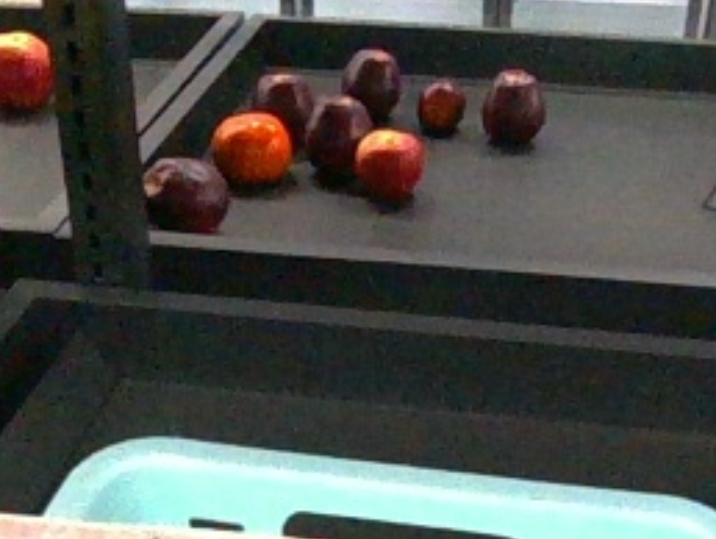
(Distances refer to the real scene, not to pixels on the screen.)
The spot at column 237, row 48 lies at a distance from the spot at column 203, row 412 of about 2.6 ft.
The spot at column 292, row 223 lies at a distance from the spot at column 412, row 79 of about 1.6 ft.
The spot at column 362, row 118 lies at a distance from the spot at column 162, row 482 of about 2.9 ft.
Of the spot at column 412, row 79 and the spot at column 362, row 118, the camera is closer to the spot at column 362, row 118.
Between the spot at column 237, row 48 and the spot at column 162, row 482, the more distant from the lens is the spot at column 237, row 48.
